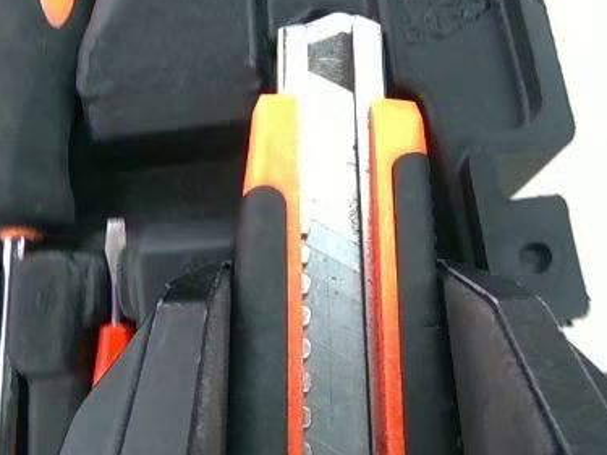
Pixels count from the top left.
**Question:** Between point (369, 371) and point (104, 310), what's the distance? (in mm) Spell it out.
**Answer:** Fifty-one millimetres.

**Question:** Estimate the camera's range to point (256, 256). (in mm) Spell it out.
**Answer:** Eighty-eight millimetres.

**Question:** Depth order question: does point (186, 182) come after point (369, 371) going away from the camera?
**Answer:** Yes.

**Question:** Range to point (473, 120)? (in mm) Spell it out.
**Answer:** One hundred thirteen millimetres.

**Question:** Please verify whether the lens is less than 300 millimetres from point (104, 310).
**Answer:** Yes.

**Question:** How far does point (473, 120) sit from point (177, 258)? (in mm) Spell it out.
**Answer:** Fifty-seven millimetres.

